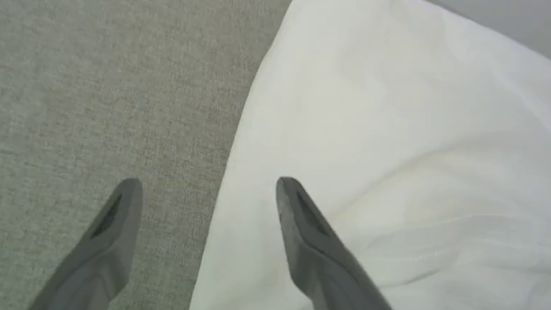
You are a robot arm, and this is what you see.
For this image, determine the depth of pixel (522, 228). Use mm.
192 mm.
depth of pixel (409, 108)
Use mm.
189 mm.
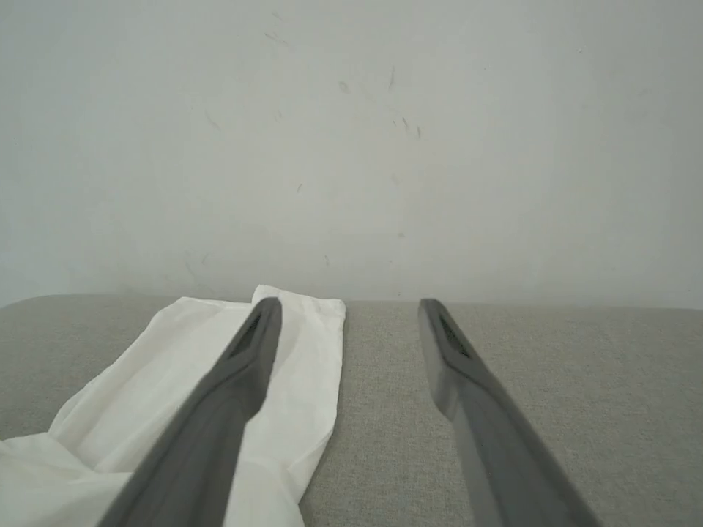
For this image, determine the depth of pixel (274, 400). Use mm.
308 mm.
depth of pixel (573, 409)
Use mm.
288 mm.
